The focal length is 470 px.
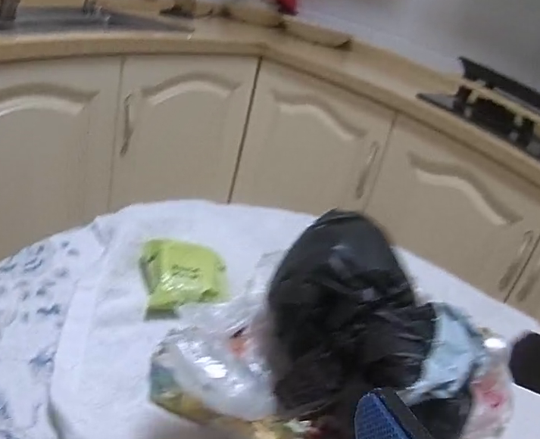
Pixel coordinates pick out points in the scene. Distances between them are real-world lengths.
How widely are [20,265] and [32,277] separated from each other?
0.020 metres

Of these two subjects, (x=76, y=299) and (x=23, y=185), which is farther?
(x=23, y=185)

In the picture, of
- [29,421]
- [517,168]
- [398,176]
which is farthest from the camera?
[398,176]

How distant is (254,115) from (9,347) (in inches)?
43.29

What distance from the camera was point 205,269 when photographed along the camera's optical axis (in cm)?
38.8

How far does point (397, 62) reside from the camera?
153.1 cm

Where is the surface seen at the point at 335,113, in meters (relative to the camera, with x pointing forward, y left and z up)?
(1.153, -0.166, 0.255)

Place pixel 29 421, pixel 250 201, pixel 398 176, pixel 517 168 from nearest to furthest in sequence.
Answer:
pixel 29 421 → pixel 517 168 → pixel 398 176 → pixel 250 201

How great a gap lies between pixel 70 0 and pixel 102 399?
4.519 ft

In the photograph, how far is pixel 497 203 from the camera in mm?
951

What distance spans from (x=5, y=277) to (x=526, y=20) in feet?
4.972

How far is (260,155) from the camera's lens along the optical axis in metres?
1.333

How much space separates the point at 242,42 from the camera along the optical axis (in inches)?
46.63

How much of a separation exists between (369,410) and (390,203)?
3.431 feet

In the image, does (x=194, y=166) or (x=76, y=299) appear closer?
(x=76, y=299)

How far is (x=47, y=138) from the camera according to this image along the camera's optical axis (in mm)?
921

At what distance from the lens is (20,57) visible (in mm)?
787

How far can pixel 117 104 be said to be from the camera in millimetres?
1013

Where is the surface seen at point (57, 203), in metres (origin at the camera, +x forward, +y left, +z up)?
(1.019, 0.475, 0.039)

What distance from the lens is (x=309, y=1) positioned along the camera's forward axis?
1.698 m

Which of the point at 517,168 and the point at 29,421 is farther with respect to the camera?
the point at 517,168

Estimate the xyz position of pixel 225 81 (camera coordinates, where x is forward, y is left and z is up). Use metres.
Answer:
(1.216, 0.105, 0.356)

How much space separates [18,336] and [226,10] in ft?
5.441
